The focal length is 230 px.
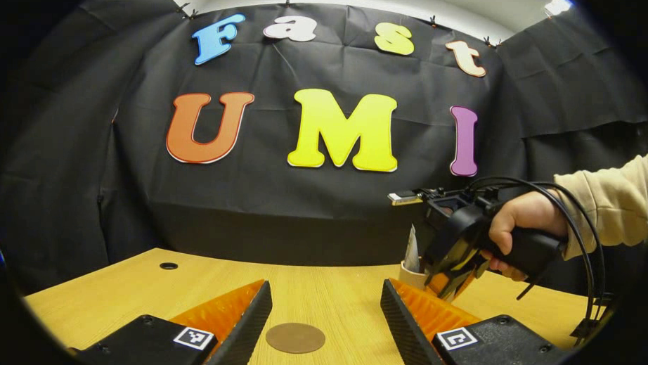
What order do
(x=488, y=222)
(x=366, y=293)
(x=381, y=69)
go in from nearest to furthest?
(x=488, y=222) → (x=366, y=293) → (x=381, y=69)

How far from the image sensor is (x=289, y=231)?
2.046 ft

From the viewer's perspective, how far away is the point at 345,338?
0.875 feet

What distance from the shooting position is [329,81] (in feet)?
2.31

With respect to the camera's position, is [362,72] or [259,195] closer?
[259,195]

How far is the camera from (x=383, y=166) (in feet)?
2.24

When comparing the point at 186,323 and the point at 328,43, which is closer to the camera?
the point at 186,323

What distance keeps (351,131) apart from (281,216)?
0.36m

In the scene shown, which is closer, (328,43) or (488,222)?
(488,222)

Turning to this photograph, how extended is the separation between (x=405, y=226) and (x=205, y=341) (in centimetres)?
69.6

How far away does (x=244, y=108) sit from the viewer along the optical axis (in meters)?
0.66

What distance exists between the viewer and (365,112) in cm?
70.1

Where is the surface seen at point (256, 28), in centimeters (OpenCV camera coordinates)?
(-28.7, -74.4, 70.8)

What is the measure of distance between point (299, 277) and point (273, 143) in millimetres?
437

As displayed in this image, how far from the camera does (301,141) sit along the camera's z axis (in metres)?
0.66

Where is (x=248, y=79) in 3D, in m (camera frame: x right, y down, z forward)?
(-0.262, -0.408, 0.675)

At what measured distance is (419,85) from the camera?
0.74 m

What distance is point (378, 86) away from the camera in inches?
28.28

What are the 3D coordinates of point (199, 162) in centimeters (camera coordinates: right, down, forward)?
(-37.7, -7.2, 61.0)

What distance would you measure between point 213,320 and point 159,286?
0.41 meters

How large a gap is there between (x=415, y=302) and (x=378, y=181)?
0.59 m

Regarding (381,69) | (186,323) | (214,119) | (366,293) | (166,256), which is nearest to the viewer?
(186,323)

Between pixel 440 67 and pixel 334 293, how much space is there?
1021 mm
